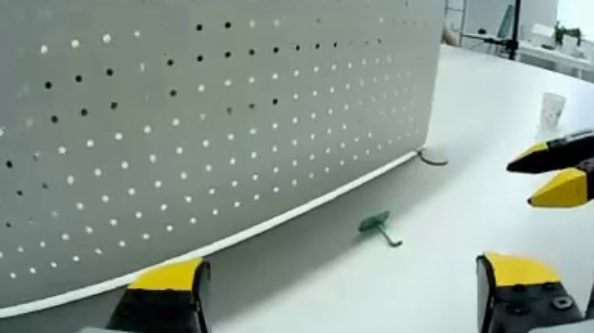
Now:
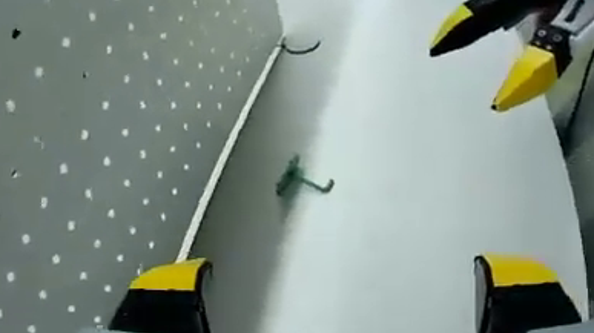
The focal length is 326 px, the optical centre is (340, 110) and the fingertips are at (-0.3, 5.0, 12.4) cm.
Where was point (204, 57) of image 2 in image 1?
[350, 123]
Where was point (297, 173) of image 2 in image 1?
[381, 224]
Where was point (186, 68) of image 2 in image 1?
[334, 120]
